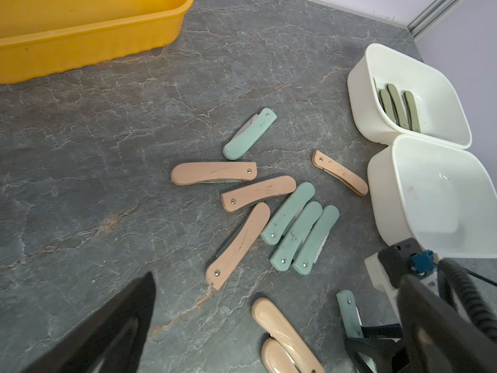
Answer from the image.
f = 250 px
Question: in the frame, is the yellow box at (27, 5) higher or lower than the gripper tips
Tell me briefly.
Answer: The yellow box at (27, 5) is higher in the frame.

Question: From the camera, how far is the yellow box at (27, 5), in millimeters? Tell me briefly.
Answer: About 271 mm.

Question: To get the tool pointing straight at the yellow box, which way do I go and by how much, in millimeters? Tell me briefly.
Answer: Adjust 263 mm left and 98 mm up.

